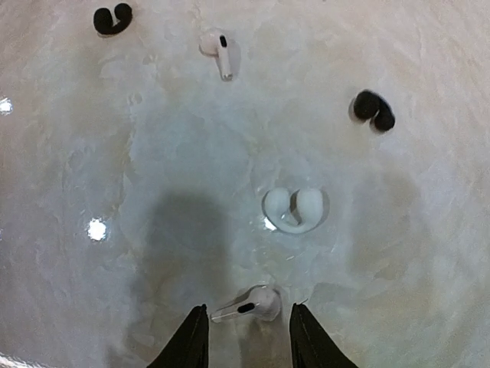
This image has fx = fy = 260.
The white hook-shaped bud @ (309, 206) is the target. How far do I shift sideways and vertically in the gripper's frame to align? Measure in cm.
3.1cm right, 2.3cm up
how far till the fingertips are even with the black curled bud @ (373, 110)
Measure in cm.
around 6.9cm
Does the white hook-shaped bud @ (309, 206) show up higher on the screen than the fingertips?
yes
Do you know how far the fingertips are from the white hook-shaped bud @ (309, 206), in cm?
around 6.1cm
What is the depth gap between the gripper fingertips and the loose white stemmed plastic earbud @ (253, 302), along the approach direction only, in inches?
around 0.6in
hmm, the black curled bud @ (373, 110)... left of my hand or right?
right
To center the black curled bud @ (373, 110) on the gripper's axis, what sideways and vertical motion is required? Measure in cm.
6.8cm right, 7.0cm up
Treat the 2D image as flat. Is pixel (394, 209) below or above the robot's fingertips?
above
